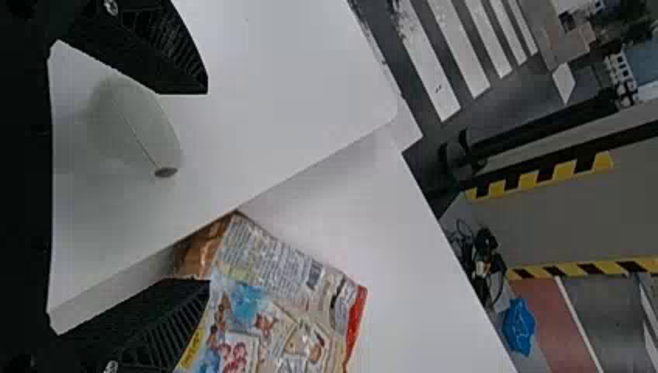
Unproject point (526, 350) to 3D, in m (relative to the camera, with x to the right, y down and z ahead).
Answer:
(1.176, 1.010, 2.041)

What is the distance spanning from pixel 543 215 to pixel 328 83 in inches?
78.50

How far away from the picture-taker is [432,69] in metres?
2.608

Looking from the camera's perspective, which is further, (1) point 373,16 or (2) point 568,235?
(1) point 373,16

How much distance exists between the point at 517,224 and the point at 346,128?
6.601ft

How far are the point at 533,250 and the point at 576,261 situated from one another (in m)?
0.226

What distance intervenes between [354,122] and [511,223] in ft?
6.543

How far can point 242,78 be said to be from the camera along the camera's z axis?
0.379 m

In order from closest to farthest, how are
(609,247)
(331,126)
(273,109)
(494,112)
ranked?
(273,109), (331,126), (609,247), (494,112)

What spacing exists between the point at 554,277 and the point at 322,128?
2.261m

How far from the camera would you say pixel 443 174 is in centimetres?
225.2

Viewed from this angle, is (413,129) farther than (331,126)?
Yes

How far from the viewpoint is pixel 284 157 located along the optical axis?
0.385 m

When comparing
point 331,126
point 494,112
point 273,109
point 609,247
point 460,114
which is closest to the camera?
point 273,109

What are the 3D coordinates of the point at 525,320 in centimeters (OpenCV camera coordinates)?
(120.0, 85.3, 210.0)

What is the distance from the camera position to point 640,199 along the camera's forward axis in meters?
1.684

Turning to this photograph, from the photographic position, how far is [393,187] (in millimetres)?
595

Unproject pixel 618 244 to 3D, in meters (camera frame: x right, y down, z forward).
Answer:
(1.522, 0.320, 1.789)

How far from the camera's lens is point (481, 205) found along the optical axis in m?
2.224

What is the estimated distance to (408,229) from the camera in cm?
60.2

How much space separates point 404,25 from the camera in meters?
2.504

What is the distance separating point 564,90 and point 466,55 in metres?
4.241

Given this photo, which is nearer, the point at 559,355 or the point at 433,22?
the point at 559,355
